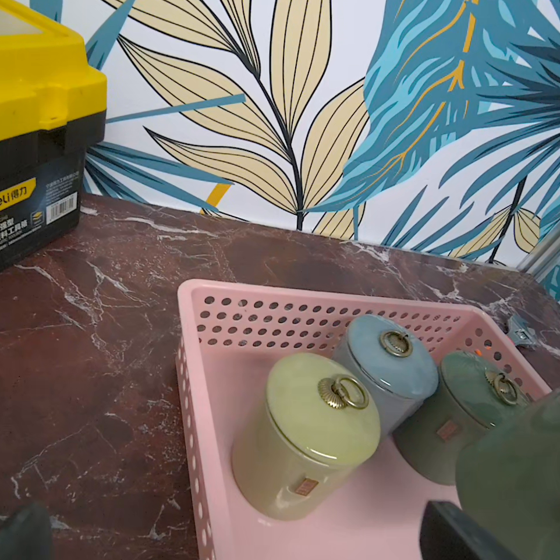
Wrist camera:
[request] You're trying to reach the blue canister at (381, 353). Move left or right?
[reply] right
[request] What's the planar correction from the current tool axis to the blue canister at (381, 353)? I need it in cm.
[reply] right: 11.4 centimeters, down: 8.5 centimeters
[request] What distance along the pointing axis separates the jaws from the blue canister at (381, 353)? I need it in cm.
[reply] 18.9 centimeters
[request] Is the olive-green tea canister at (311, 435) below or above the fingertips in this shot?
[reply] above
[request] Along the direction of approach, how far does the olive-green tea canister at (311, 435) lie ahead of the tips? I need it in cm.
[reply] 11.2 centimeters
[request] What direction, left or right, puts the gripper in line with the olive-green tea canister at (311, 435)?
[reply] right
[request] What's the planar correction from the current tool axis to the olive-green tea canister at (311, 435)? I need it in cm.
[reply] right: 4.6 centimeters, down: 8.8 centimeters
